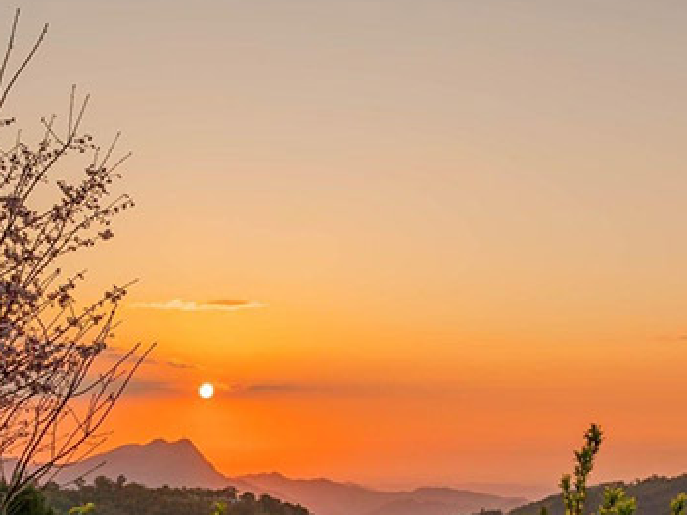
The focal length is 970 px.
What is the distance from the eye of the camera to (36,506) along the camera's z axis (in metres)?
14.5

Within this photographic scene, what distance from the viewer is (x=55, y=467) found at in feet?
24.2

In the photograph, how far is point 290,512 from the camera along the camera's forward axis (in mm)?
41096

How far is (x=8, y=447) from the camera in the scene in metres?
7.43

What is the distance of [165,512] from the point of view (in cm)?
3875

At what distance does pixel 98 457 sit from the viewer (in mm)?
7586

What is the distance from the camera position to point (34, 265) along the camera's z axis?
7319mm

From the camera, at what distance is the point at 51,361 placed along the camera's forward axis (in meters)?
7.28

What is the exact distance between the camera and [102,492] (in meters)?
41.2
